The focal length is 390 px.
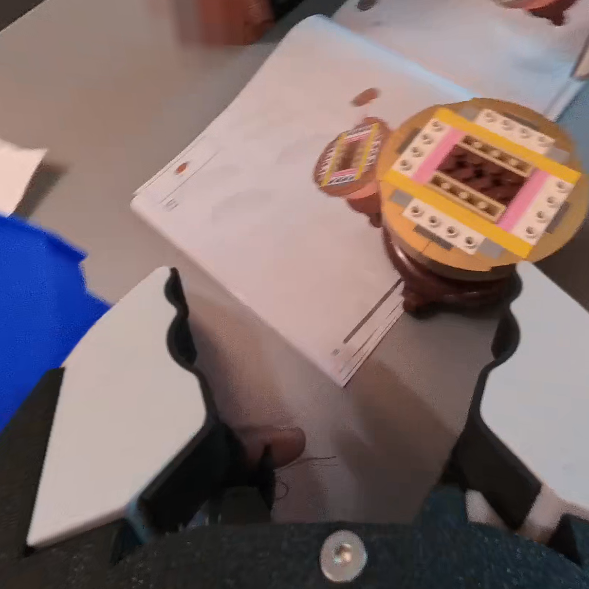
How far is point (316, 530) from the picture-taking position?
53 millimetres

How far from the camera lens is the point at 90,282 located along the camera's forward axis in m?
0.25

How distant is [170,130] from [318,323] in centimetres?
17.5

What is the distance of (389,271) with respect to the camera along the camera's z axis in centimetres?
21.0

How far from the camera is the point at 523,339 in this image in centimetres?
8.3

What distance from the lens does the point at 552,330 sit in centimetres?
8.4

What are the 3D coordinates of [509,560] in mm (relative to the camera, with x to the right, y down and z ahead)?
(27, 33, 47)

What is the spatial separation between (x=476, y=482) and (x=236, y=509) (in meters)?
0.04

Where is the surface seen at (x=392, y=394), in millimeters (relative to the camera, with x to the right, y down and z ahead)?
(50, 49, 189)

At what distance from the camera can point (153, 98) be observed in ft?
0.97

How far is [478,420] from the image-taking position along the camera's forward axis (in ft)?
0.22

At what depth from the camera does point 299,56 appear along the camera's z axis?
0.26 metres

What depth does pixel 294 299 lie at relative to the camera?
0.713 feet

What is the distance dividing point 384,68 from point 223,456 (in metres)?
0.26

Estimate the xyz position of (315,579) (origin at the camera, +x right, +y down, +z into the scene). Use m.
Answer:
(0.003, 0.035, 0.049)
